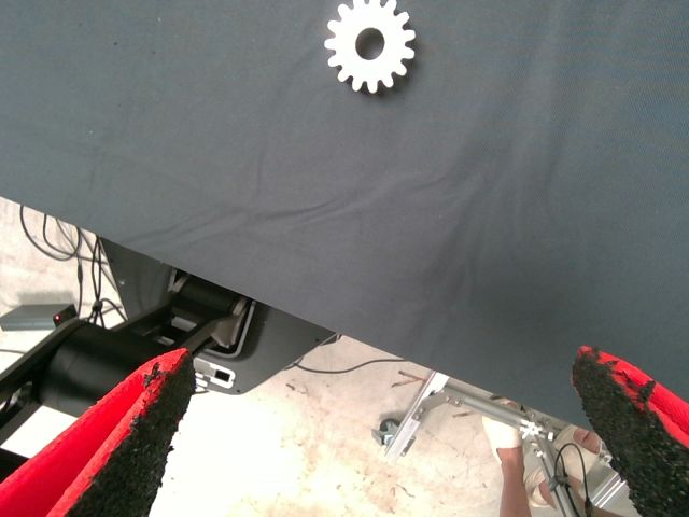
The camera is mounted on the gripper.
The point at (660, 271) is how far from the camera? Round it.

The point at (660, 271) lies at roughly 29 centimeters from the camera.

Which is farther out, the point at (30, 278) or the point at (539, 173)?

Of the point at (30, 278) and the point at (539, 173), the camera is farther from the point at (30, 278).

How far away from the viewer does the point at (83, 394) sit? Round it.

Measured from the camera, the point at (83, 394) is 50 centimeters away.

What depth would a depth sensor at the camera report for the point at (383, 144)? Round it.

Relative to the camera, the point at (383, 144) sits at a depth of 27 centimeters.

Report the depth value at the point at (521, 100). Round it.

From the lens, the point at (521, 100) is about 25 centimeters away.

